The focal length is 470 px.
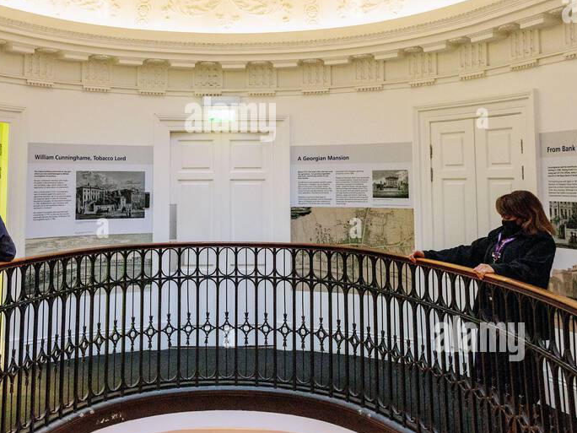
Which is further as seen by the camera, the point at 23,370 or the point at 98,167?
the point at 98,167

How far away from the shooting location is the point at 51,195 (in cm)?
570

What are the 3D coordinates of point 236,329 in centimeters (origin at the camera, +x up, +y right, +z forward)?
(-104, -53, 452)

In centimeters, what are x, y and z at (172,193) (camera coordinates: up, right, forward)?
(34, -170, 654)

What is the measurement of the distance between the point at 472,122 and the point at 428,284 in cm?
254

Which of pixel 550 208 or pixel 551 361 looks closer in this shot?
pixel 551 361

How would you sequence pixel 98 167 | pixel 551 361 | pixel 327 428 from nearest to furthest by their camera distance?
1. pixel 551 361
2. pixel 327 428
3. pixel 98 167

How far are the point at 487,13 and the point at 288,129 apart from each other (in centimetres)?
275

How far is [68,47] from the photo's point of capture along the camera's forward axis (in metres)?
5.45

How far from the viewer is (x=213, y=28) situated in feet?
21.2

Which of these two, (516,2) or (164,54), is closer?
(516,2)

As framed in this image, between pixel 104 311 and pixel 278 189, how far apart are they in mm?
2971

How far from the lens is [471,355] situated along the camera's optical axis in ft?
12.5

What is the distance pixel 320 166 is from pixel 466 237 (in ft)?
6.50

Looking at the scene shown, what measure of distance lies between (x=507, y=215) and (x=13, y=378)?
4264 millimetres

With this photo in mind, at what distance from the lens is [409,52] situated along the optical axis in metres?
5.90

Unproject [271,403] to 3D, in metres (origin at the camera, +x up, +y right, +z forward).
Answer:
(-1.86, -0.22, 5.01)

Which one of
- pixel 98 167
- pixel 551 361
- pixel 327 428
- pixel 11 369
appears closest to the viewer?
pixel 551 361

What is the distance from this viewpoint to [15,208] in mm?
5407

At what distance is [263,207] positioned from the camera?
670cm

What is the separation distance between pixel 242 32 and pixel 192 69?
0.90 m

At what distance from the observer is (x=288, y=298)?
674 cm

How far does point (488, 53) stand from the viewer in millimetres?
5492
